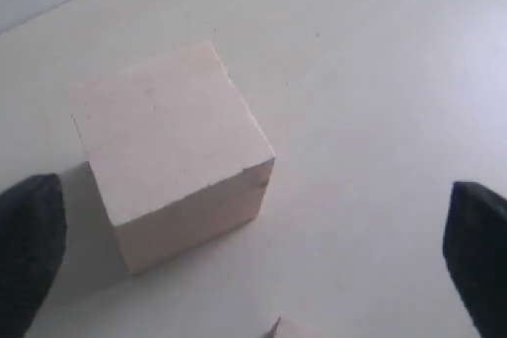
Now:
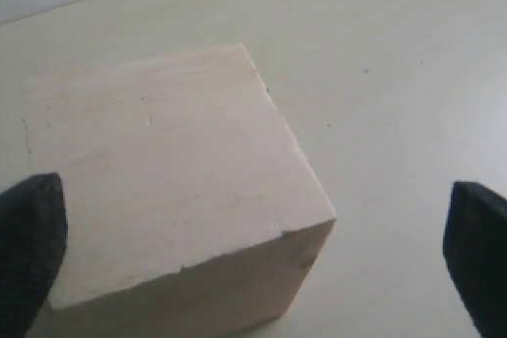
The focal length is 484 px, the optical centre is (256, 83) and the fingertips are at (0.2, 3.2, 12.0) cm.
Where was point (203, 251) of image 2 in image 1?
[196, 185]
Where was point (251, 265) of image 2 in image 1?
[227, 189]
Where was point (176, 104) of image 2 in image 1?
[168, 93]
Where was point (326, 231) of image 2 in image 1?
[272, 164]
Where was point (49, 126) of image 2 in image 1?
[89, 118]
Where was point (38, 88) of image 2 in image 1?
[77, 91]
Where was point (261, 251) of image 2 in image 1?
[232, 181]
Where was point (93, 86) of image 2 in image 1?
[112, 86]
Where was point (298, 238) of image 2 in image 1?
[253, 171]
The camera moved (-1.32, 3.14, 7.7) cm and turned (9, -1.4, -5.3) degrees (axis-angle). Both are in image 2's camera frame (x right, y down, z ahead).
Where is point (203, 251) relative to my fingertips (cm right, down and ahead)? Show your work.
In image 1: (196, 185)
Lens distortion: small
With the camera's turn undone = (196, 185) rotated by (-9, 1.4, 5.3) degrees = (192, 261)
Shift in x = 192 - 203 = -11 px
Pixels from centre = 192 - 256 = -64 px
Depth = (focal length · move right - pixels from centre · move ahead) / shift = (484 · (-1.32) - (-64) · 7.7) / (-11) = (-638.88 - (-492.8)) / (-11) = -146.08 / (-11) = 13.3 cm
Right of the camera = (x - centre x) · depth / focal length = (203 - 256) · 13.3 / 484 = -1.5 cm
Down from the camera = (y - centre y) · depth / focal length = (251 - 83) · 13.3 / 484 = 4.6 cm
From the fingertips = (right, down, depth) - fingertips = (-1.5, 4.6, 13.3) - (0.2, 3.2, 12.0) = (-1.7, 1.4, 1.3) cm
Is that point where the fingertips would close? maybe
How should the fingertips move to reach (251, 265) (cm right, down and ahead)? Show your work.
In image 1: (227, 189)
Lens distortion: small
With the camera's turn undone = (227, 189) rotated by (-9, 1.4, 5.3) degrees = (224, 269)
Shift in x = 224 - 251 = -27 px
Pixels from centre = 224 - 256 = -32 px
Depth = (focal length · move right - pixels from centre · move ahead) / shift = (484 · (-1.32) - (-32) · 7.7) / (-27) = (-638.88 - (-246.4)) / (-27) = -392.48 / (-27) = 14.5 cm
Right of the camera = (x - centre x) · depth / focal length = (251 - 256) · 14.5 / 484 = -0.1 cm
Down from the camera = (y - centre y) · depth / focal length = (265 - 83) · 14.5 / 484 = 5.5 cm
From the fingertips = (right, down, depth) - fingertips = (-0.1, 5.5, 14.5) - (0.2, 3.2, 12.0) = (-0.3, 2.3, 2.5) cm
Is that point where the fingertips would close? no
